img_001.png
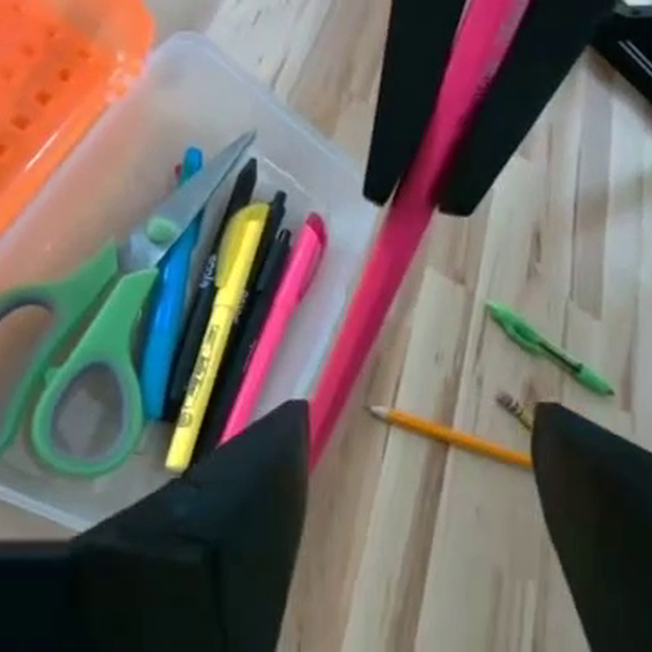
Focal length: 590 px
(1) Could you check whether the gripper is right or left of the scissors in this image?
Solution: right
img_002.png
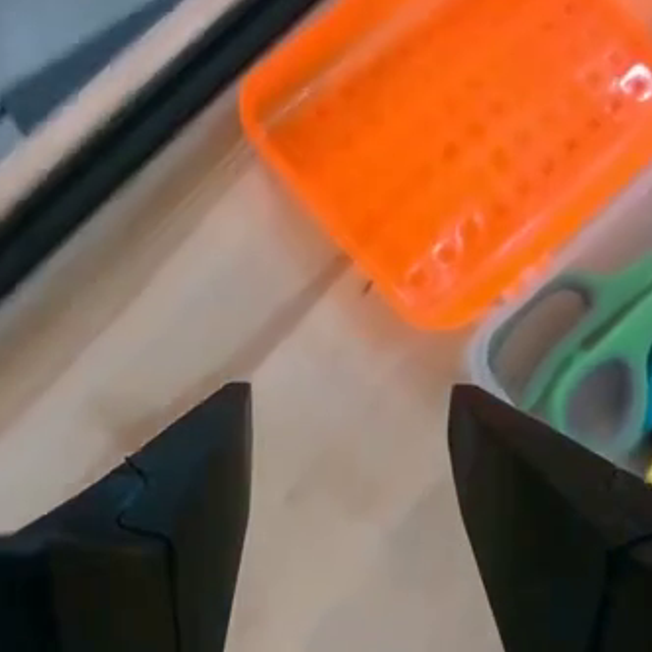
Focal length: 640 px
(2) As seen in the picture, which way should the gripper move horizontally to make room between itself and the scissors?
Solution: left
